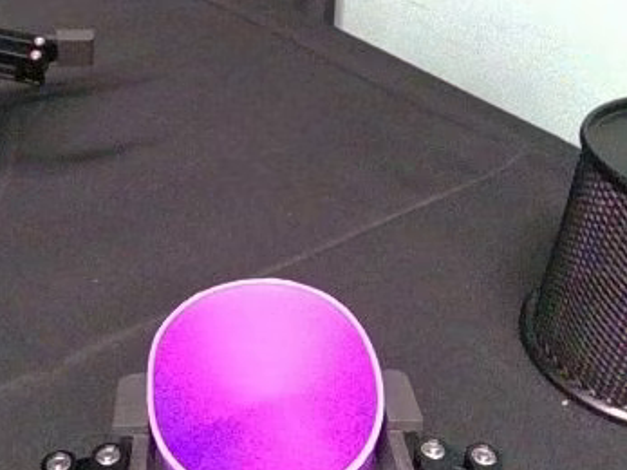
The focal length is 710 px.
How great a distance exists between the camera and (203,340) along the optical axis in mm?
172

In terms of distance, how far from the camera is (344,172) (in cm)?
42.7

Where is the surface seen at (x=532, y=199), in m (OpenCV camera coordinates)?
(0.119, -0.021, 0.413)

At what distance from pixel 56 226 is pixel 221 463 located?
0.218 metres

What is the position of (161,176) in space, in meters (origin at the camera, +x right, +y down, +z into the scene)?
(-0.089, -0.035, 0.411)

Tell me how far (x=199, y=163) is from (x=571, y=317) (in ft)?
0.740

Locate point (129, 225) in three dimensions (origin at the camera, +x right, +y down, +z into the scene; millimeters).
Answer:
(-98, -5, 372)

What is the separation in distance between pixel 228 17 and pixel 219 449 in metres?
0.505

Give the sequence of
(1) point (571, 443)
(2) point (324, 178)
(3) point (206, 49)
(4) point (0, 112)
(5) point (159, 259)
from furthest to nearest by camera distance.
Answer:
1. (3) point (206, 49)
2. (4) point (0, 112)
3. (2) point (324, 178)
4. (5) point (159, 259)
5. (1) point (571, 443)

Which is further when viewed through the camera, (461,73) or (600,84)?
(461,73)

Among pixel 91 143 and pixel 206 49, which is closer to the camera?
pixel 91 143

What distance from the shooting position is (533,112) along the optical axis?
2.724ft

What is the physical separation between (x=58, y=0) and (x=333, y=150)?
1.195 feet

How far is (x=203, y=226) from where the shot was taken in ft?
1.231

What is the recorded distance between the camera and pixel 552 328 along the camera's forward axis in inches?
11.97

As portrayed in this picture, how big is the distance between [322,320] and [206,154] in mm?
279

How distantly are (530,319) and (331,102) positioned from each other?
0.227 m

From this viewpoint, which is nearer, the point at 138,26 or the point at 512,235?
the point at 512,235

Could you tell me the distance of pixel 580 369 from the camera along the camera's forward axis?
0.971 ft

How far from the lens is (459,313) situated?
336 millimetres

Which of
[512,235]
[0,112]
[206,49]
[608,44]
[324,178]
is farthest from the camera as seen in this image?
[608,44]

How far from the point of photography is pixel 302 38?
0.586 meters

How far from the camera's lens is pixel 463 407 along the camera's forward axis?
0.294 metres
